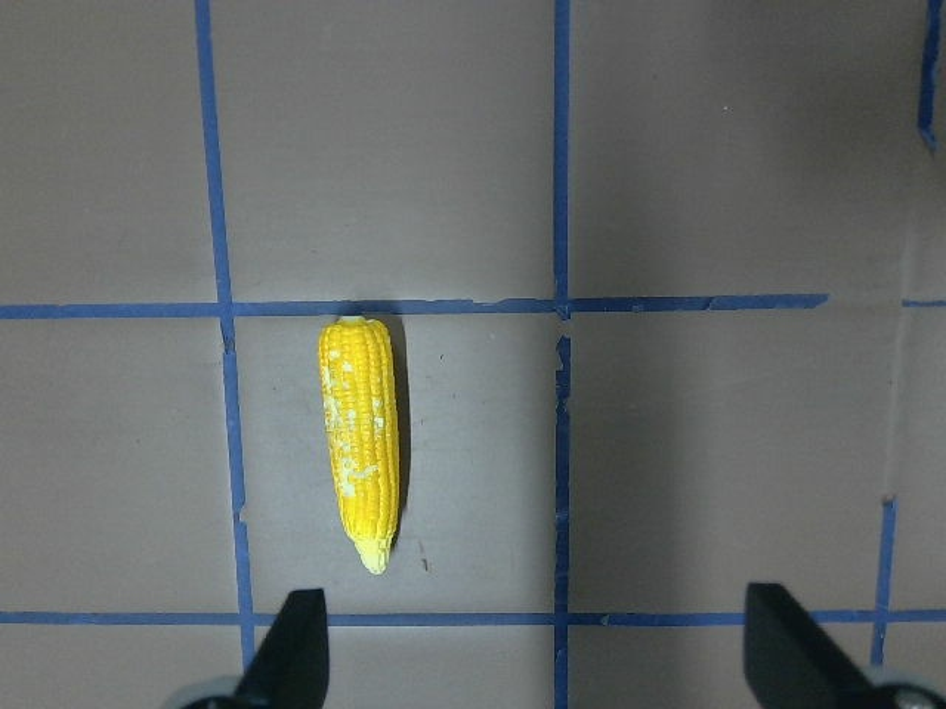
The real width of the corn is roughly 4 cm.
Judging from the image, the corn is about 18 cm long.
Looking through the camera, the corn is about 44 cm away.
